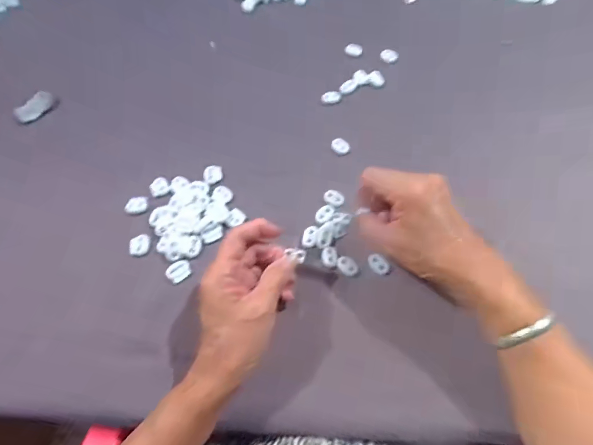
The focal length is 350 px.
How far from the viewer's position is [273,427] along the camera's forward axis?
0.953ft

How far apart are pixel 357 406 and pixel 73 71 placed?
859 millimetres

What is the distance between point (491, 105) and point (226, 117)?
2.983 ft

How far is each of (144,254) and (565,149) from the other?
675 mm

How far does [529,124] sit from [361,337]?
547mm

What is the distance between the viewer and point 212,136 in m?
1.237

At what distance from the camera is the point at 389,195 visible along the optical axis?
0.927 ft

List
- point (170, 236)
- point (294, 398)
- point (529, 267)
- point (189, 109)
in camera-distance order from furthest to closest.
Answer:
point (189, 109), point (529, 267), point (170, 236), point (294, 398)

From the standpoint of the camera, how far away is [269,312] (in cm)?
26.7

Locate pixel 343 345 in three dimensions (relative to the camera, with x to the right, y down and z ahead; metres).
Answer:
(0.043, 0.111, 0.311)

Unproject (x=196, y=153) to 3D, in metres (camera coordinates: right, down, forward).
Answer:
(-0.335, -0.229, 1.182)

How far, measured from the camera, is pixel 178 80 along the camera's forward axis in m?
1.091

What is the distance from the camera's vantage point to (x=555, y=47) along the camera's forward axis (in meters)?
0.565

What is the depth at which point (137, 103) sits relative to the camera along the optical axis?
0.947m

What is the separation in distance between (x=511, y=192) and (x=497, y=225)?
0.220 feet

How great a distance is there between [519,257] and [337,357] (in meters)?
0.473

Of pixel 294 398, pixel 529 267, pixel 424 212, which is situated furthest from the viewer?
pixel 529 267

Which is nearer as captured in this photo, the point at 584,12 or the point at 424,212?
the point at 424,212

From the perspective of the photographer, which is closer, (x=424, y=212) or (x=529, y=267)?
(x=424, y=212)

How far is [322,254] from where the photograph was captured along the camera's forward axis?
34.1 centimetres

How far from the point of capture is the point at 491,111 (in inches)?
24.93

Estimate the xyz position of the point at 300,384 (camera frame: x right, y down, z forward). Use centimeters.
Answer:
(0.4, 14.1, 30.1)

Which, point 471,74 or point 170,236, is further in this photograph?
point 471,74
